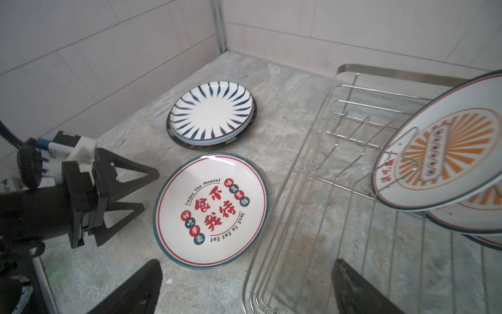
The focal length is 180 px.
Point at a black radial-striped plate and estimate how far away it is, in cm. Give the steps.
Location: (212, 116)
Opposite edges: (169, 136), (252, 95)
Size in the image = sqrt((252 - 169)^2 + (136 - 95)^2) = 93 px
Actual size ≈ 21.6 cm
Distance = focal length * actual size / size in the image = 180 * 21.6 / 93 = 41.8 cm
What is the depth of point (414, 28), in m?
0.362
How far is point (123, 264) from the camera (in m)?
0.285
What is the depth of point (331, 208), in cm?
29.4
